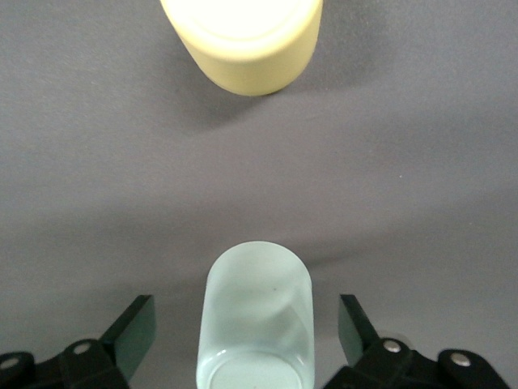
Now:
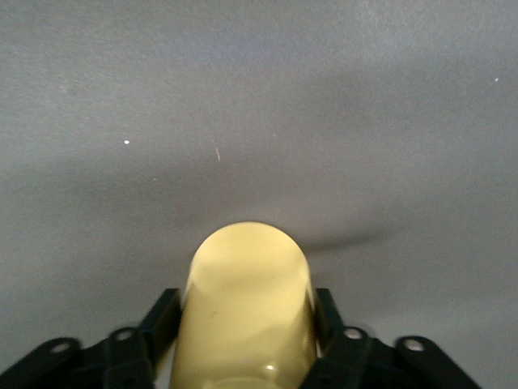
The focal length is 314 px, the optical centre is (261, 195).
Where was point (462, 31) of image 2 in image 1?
out of view
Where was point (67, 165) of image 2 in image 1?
out of view
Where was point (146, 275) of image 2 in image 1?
[134, 18]
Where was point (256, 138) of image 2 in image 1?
out of view
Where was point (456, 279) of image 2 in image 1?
[461, 27]
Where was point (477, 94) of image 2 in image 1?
out of view
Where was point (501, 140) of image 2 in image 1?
out of view
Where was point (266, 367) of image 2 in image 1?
out of view
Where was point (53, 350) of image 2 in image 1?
on the gripper
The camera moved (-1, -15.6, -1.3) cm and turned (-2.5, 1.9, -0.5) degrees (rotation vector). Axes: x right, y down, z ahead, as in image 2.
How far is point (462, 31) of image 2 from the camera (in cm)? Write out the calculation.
In image 1: out of view, so can't triangulate
Depth by eye ≈ 14.7 cm
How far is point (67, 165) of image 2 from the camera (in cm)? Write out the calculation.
In image 1: out of view, so can't triangulate
Depth by eye ≈ 16.0 cm
